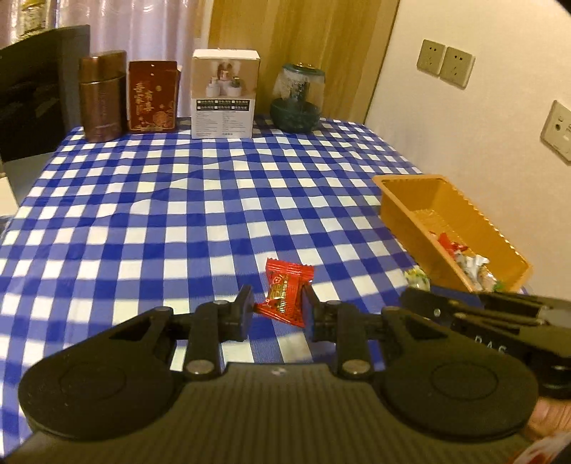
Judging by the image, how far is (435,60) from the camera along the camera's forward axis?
47.9 centimetres

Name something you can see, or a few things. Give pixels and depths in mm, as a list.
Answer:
- orange tray (399, 214): 355 mm
- checkered worktop (214, 214): 368 mm

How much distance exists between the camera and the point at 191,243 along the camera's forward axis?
31.9cm

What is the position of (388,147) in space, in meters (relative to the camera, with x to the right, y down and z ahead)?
(0.310, -0.216, 0.678)

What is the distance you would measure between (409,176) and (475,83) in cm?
30.2

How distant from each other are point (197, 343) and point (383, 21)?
85.8cm

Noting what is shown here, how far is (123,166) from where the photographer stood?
1.369 feet

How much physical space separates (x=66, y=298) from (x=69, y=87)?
2.286 feet

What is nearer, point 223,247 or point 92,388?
point 92,388

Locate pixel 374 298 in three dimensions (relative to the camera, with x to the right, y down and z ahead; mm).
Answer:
(116, 88, 296)

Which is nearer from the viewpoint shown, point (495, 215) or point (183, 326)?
point (183, 326)

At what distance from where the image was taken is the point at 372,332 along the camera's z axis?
0.296 feet

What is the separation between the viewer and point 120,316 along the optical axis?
22.5 centimetres

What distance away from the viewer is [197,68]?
434 mm

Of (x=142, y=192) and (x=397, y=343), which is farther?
(x=142, y=192)

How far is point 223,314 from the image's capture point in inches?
3.95

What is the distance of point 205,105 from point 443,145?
549mm

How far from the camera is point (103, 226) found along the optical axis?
1.002 feet
